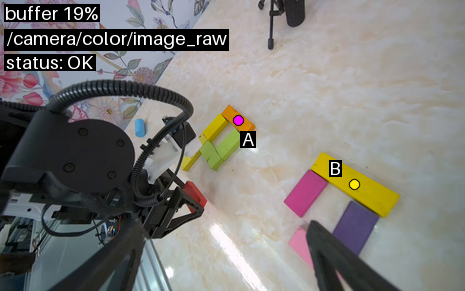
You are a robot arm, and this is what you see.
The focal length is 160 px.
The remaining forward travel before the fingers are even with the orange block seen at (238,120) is 26.9 cm.
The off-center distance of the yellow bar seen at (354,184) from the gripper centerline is 16.4 cm right.
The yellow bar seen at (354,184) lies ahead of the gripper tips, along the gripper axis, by 10.3 cm.
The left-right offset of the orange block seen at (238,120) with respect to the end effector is 2.0 cm right.
